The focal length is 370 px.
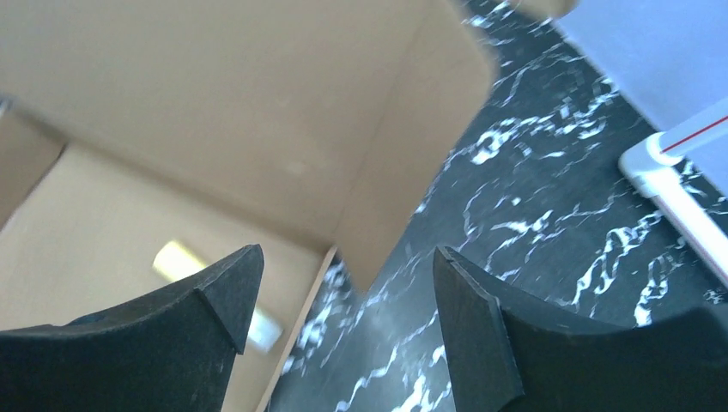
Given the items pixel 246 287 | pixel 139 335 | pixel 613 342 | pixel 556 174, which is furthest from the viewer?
pixel 556 174

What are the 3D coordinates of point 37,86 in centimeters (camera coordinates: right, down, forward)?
(-22.8, -8.6, 25.7)

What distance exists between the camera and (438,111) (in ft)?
0.508

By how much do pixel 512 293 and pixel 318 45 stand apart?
5.91 inches

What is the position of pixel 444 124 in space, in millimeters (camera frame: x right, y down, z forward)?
(33, -35, 152)

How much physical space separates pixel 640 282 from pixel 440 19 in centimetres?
34.3

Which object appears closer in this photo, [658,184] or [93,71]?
[93,71]

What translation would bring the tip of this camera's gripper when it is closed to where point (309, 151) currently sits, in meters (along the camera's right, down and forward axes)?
(-0.026, -0.053, 0.079)

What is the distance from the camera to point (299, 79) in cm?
20.0

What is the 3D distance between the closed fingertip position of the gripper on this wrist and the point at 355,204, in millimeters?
85

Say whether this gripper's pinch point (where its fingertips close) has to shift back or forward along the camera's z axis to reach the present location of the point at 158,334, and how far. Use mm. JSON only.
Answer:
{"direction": "back", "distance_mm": 75}

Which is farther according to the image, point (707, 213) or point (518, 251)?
point (707, 213)

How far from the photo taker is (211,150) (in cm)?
25.4

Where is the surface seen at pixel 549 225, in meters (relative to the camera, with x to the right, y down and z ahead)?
(0.180, 0.015, 0.363)

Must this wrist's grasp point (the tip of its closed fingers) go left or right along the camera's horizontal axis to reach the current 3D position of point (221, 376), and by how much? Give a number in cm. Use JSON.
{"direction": "left", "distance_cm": 3.4}

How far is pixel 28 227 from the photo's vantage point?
0.318m

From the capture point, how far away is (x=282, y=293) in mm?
321

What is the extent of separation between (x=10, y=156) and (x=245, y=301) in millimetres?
303

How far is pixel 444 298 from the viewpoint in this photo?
129mm

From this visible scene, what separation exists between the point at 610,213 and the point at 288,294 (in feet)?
1.070

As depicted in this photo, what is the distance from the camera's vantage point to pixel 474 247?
34.9cm

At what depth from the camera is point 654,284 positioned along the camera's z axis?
35.5 centimetres

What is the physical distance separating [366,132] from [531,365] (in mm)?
161

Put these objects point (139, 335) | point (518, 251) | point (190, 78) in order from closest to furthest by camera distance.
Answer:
point (139, 335), point (190, 78), point (518, 251)

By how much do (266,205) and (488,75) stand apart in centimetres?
18.9

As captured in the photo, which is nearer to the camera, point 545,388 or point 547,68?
point 545,388

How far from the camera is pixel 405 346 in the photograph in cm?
31.7
